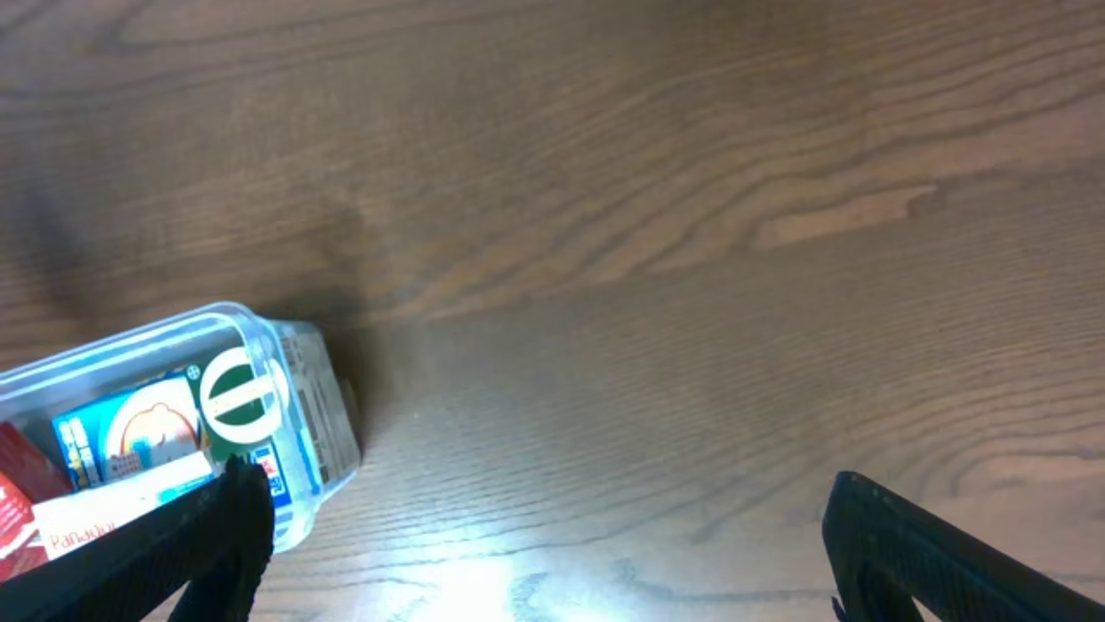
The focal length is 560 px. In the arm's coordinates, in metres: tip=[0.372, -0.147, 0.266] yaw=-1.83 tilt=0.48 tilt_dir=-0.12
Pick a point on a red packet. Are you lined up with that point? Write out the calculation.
Red packet: pixel (28, 467)
Going straight down, the gripper lands at: (578, 380)
Gap right in the picture ≈ -0.324 m
Gap up in the picture ≈ -0.050 m
Picture right, in the arm's axes = (cos(yaw), sin(yaw)) = (cos(-1.83), sin(-1.83)) = (-0.256, -0.967)
Picture up, in the arm's axes = (-sin(yaw), cos(yaw)) = (0.967, -0.256)
Move = gap right × picture right + gap up × picture up = -0.324 × (-0.256, -0.967) + (-0.050) × (0.967, -0.256) = (0.035, 0.326) m
New position = tip + move = (0.372, -0.147) + (0.035, 0.326) = (0.407, 0.179) m
Length of the move = √(0.035² + 0.326²) = 0.328 m
Lined up (within 0.02 m)? 0.328 ≥ 0.02, so no
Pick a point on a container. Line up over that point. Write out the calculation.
Container: pixel (278, 431)
Going straight down, the gripper lands at: (578, 380)
Gap right in the picture ≈ -0.157 m
Gap up in the picture ≈ -0.022 m
Picture right, in the arm's axes = (cos(yaw), sin(yaw)) = (cos(-1.83), sin(-1.83)) = (-0.256, -0.967)
Picture up, in the arm's axes = (-sin(yaw), cos(yaw)) = (0.967, -0.256)
Move = gap right × picture right + gap up × picture up = -0.157 × (-0.256, -0.967) + (-0.022) × (0.967, -0.256) = (0.019, 0.157) m
New position = tip + move = (0.372, -0.147) + (0.019, 0.157) = (0.391, 0.010) m
Length of the move = √(0.019² + 0.157²) = 0.158 m
Lined up before moving (within 0.02 m)? 0.158 ≥ 0.02, so no
